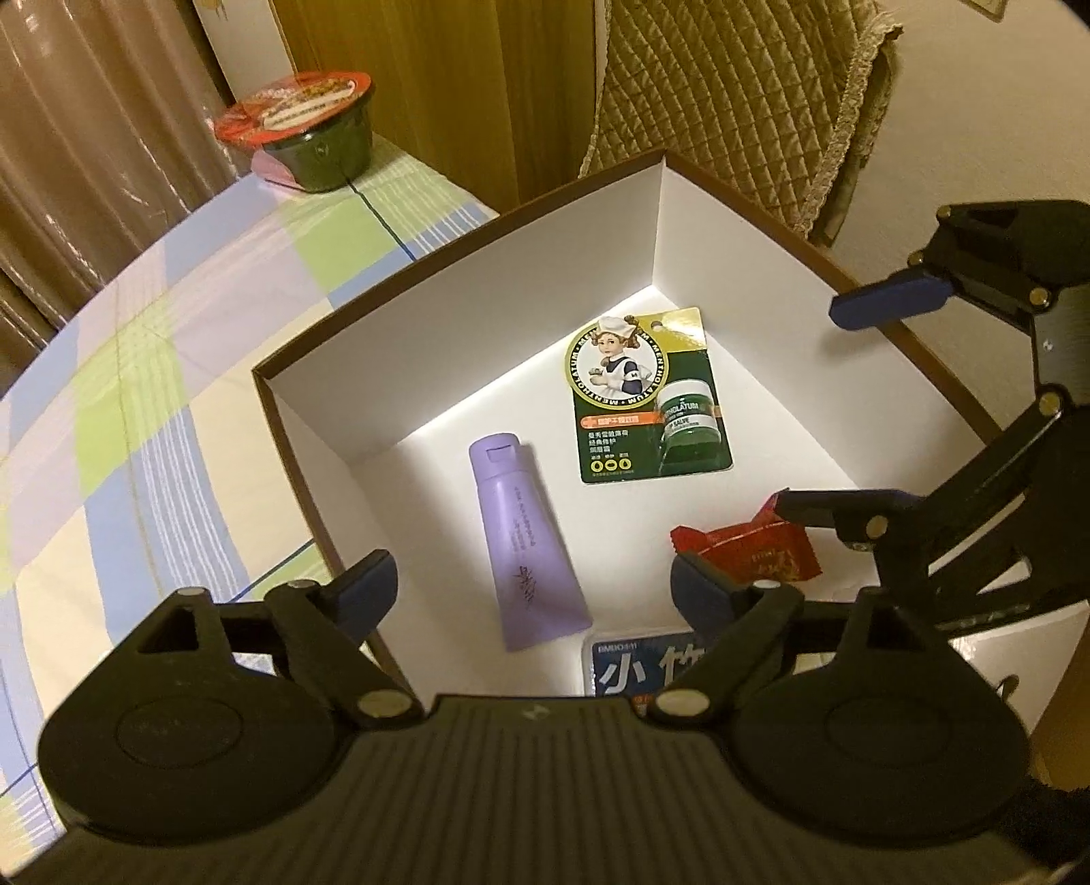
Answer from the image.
> Which edge should a side-to-side scan start from, right or left, if the red sweet wrapper is meant to come after the purple tube?
Left
> Should a person facing the camera turn left to look at the checked cloth seen at <170, 375>?
No
> If this photo were mirrored by mistake, on which side of the red sweet wrapper would the purple tube appear, right or left?
Right
